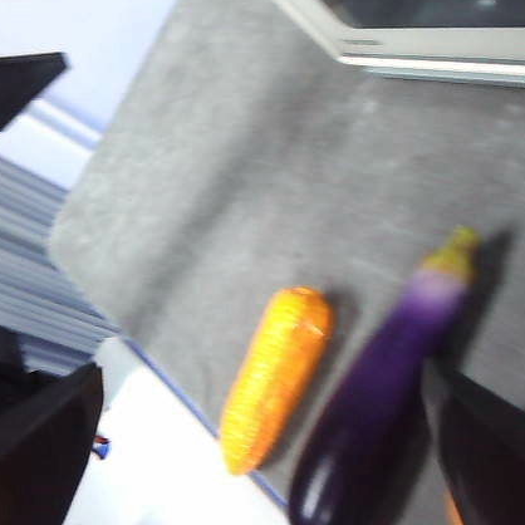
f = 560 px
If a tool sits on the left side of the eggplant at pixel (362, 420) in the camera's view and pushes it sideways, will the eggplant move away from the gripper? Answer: Yes.
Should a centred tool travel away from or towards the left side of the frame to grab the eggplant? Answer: Away from.
